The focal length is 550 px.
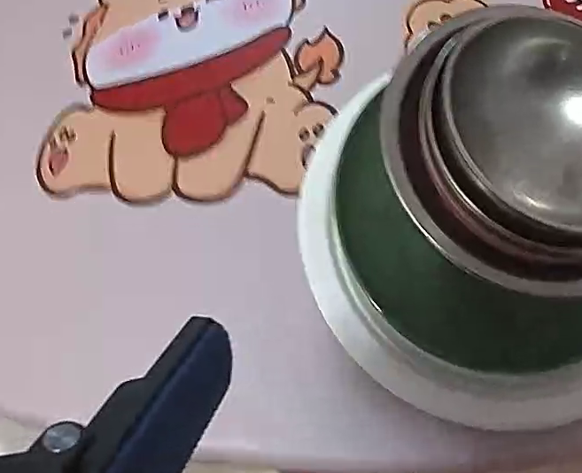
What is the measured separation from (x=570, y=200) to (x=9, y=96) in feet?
1.274

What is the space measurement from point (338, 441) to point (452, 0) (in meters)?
0.306

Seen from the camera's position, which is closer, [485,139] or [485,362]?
[485,139]

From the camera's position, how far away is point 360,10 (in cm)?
36.2

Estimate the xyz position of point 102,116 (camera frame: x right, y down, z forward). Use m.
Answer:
(-0.133, -0.077, 0.353)

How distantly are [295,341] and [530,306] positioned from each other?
0.405 feet

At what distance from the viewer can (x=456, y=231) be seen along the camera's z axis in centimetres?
21.2

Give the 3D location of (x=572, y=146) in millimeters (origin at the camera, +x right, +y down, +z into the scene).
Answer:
(117, -37, 204)

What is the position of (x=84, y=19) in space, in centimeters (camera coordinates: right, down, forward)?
(-17.5, -16.3, 39.2)

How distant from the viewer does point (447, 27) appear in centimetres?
23.0

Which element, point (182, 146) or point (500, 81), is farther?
point (182, 146)

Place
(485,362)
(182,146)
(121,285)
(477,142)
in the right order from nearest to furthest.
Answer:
(477,142)
(485,362)
(121,285)
(182,146)

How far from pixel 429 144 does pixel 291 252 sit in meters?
0.114

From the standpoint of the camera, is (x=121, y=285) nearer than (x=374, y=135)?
No

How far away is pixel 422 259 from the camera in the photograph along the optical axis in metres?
0.229

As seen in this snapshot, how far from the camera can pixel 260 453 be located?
0.269m

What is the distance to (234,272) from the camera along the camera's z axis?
0.303 meters

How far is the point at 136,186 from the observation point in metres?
0.331

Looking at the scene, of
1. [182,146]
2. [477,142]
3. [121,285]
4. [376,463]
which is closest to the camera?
[477,142]

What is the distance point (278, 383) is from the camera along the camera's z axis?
279 millimetres

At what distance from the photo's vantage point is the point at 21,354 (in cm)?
30.2

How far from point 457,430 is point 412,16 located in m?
0.274
